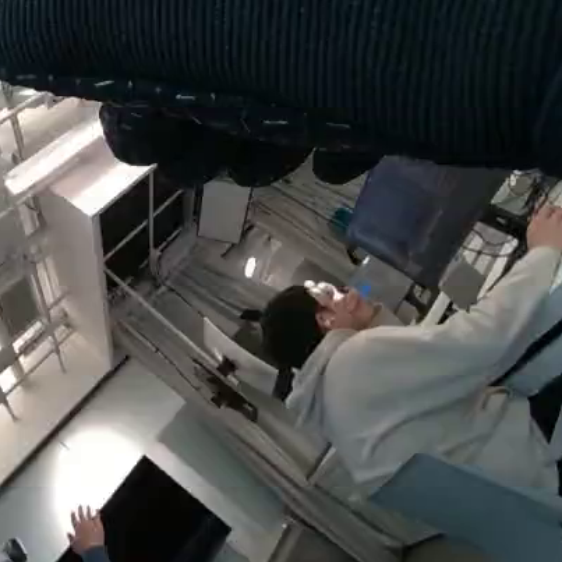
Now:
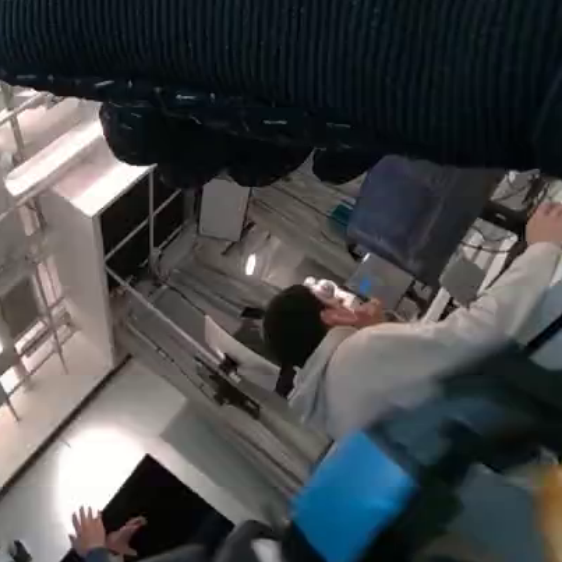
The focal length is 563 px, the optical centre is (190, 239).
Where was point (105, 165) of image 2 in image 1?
[105, 165]
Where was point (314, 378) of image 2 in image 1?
[312, 381]
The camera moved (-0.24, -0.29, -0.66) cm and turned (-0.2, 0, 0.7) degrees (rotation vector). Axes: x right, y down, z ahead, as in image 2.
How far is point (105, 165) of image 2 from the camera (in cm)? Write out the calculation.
In image 1: (105, 165)
Lens distortion: small
Corrected for the turn = (105, 165) rotated by (0.2, 0, -0.7) degrees = (104, 164)
Parallax in x = 104 - 105 = -1 px, too small to triangulate
Depth by eye ≈ 351.5 cm
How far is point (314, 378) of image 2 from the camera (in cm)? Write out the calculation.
In image 1: (312, 381)
Lens distortion: small
Corrected for the turn = (312, 381) rotated by (0.2, 0, -0.7) degrees = (314, 377)
Parallax in y = 377 - 378 = -1 px, too small to triangulate
Depth by eye ≈ 127.3 cm
